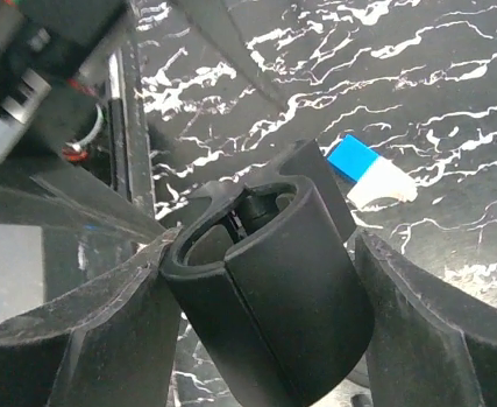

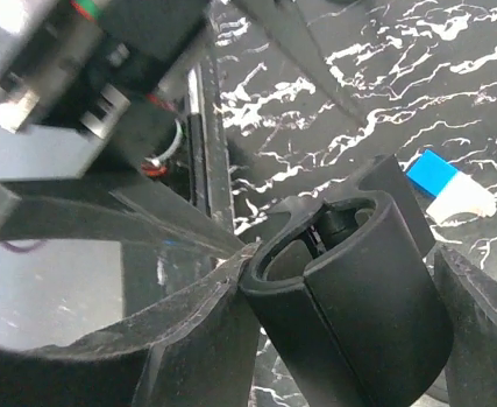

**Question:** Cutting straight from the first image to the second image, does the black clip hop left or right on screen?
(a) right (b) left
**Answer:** (a)

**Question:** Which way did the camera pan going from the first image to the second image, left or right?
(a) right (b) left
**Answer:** (b)

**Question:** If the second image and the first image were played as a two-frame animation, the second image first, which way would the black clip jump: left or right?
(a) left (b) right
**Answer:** (a)

